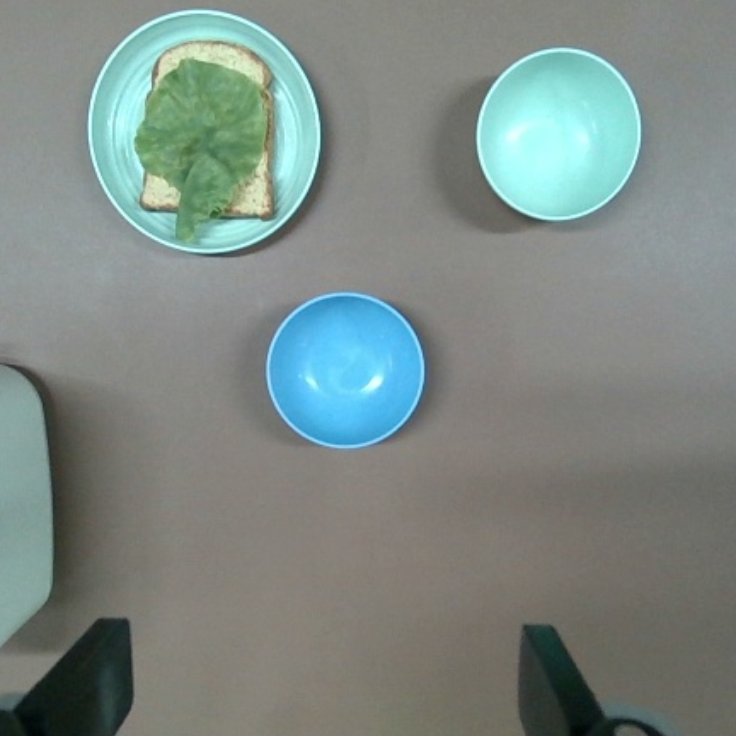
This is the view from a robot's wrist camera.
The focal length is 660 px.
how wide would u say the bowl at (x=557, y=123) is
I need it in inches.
About 5.3 in

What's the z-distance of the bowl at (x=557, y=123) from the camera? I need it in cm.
About 57.4 cm

